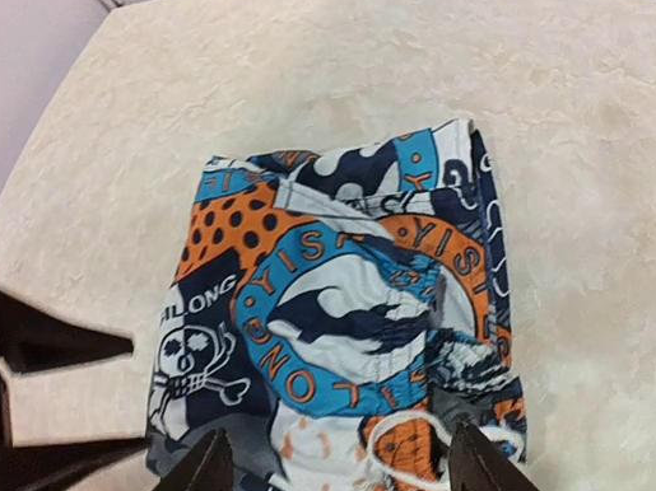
### What's the straight distance from the point at 115,349 over to the point at 82,410 (cm)?
25.1

### Find the depth of the point at 82,410. In cm, please.
35.9

### Looking at this photo, is the point at 235,284 farther from the camera than the point at 115,349? (Y/N)
Y

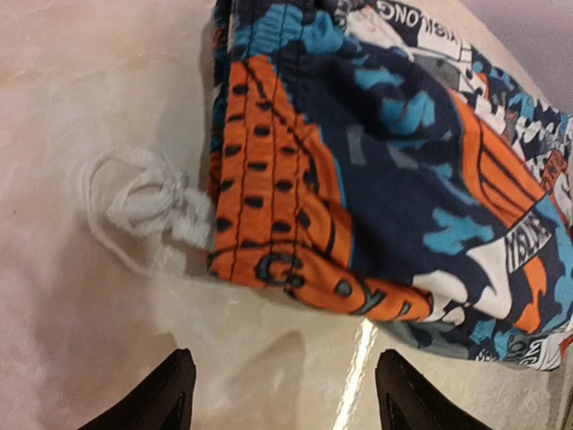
### What's the straight distance from the point at 499,325 over to the point at 238,111 (cm)?
21.4

### Find the depth of the point at 499,325. In cm, please.
16.8

### Looking at this photo, is the point at 464,202 farther from the camera than the point at 359,336? (Y/N)
N

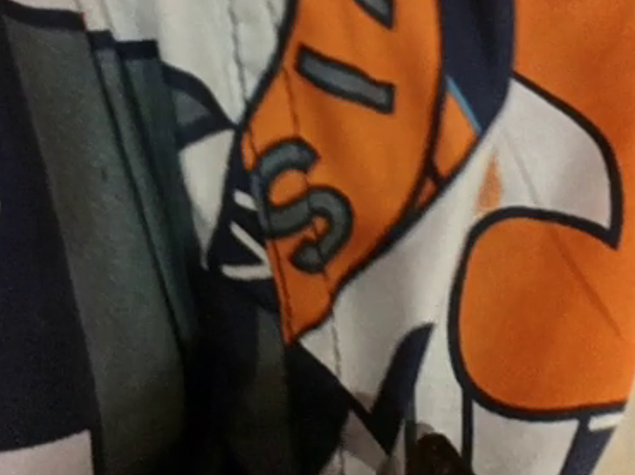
### What's the straight distance from the point at 14,398 over to the point at 251,330 (cm)?
4.1

### Find the depth of the point at 426,102. In cm, please.
10.2

### Looking at this photo, is the point at 615,64 farther from the camera than the point at 14,398? (Y/N)
Y

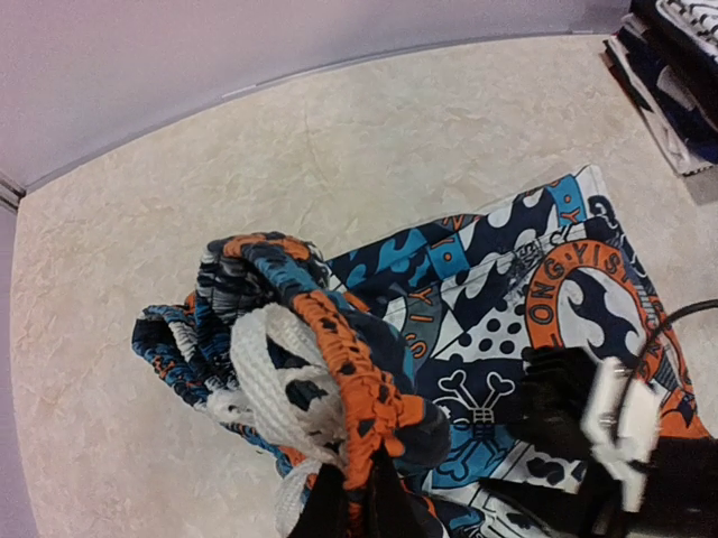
### What's the straight distance from the point at 220,493 over to the point at 266,491 (cm)?
4.2

### Find the depth of the point at 600,442. In cm, please.
13.0

### Looking at this photo, is the point at 266,491 farther from the camera than the point at 138,116? (Y/N)
N

